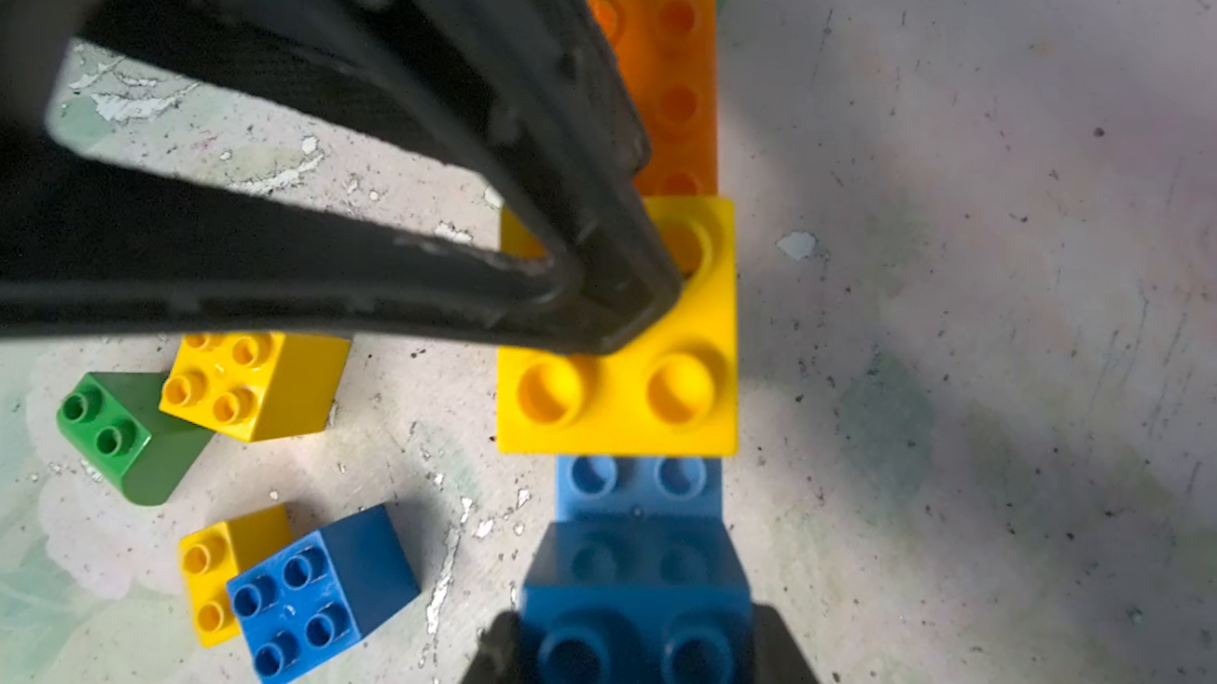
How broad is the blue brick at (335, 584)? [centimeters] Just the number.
3
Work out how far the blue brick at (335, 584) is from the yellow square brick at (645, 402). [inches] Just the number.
6
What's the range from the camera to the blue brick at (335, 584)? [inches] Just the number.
7
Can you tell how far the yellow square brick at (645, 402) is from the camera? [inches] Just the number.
3
